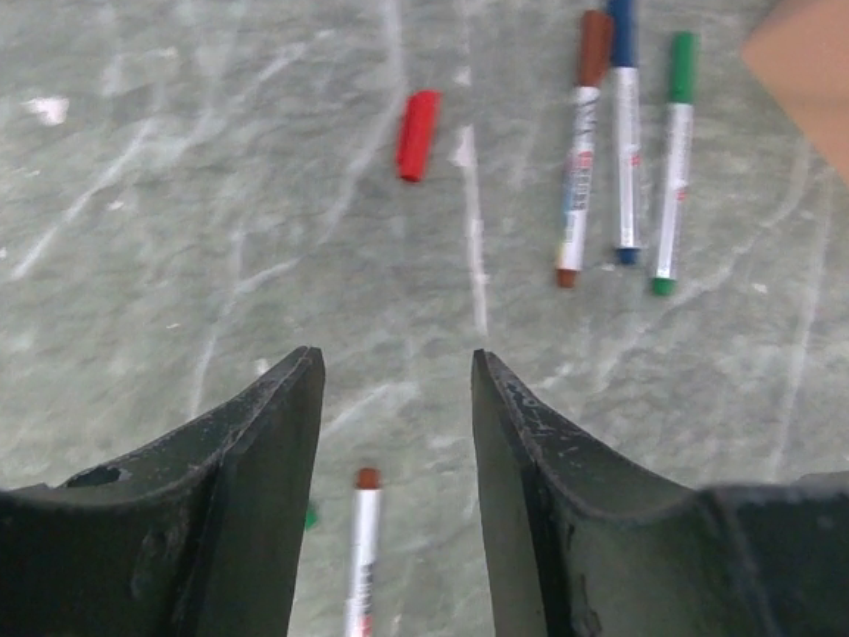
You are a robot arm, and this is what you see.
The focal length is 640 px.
Q1. With the camera turning rightward, would whatever is at the centre of the current view leave the shot later or earlier than the brown cap located at 596,19?
A1. Earlier.

Q2. If this photo were mirrored left to right, would the green cap located at 687,40 end up on the left half?
A2. Yes.

